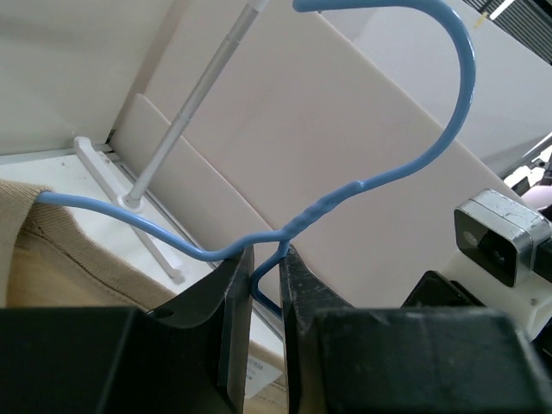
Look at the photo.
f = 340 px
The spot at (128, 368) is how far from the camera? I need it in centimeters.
Close to 3.5 cm.
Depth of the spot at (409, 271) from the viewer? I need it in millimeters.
That's 668 mm.
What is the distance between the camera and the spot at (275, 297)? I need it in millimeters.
Somewhere near 777 mm.
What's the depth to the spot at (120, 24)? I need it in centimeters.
Estimated at 59.5 cm.
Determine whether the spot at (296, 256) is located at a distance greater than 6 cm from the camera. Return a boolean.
true
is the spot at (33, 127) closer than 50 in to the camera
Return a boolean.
true
